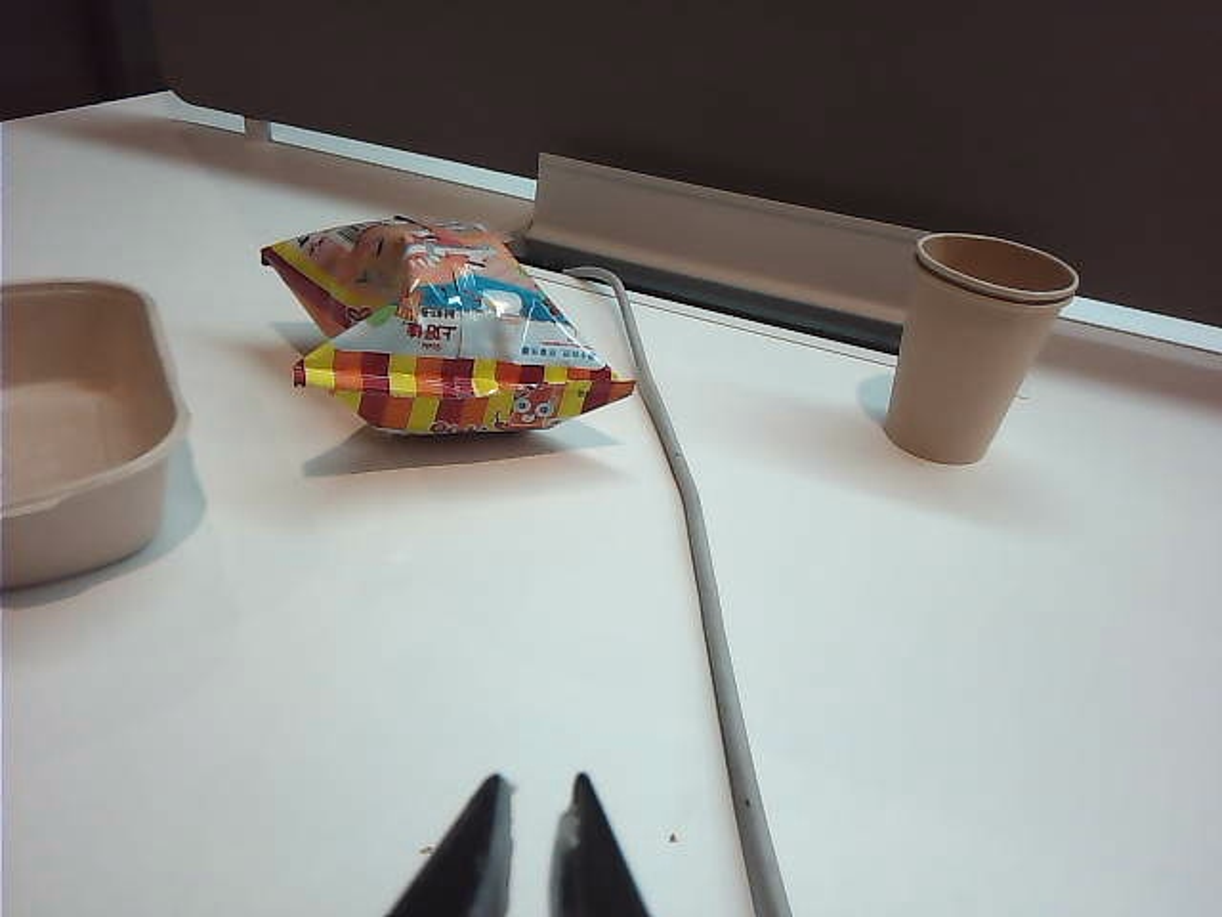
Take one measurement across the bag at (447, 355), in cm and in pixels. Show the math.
Actual size ≈ 9.7 cm
Opposite edges: (447, 222), (447, 432)
Apparent size = 432 - 222 = 210 px
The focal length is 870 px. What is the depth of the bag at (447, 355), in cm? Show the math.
Depth = focal length * actual size / apparent size = 870 * 9.7 / 210 = 40.2 cm
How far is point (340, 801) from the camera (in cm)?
25.0
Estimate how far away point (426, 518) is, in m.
0.364
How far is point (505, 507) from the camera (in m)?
0.376
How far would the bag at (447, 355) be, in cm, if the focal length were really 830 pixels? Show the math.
Depth = focal length * actual size / apparent size = 830 * 9.7 / 210 = 38.3 cm
